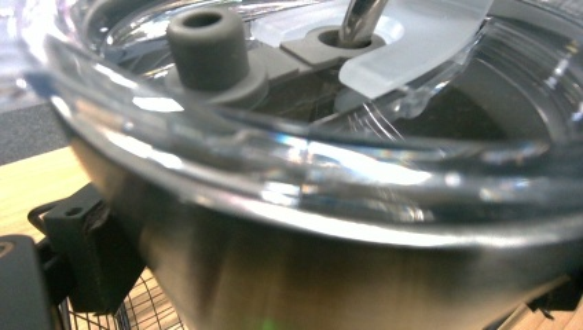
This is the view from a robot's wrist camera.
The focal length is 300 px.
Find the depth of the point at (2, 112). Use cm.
Approx. 131.8 centimetres.
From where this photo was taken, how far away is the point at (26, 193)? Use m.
Approx. 0.274 metres.
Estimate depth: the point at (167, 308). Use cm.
Approx. 21.5 centimetres.
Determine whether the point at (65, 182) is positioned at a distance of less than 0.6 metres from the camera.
Yes.
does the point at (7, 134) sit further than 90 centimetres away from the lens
Yes.
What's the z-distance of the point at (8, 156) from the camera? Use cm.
Approx. 116.1 centimetres.
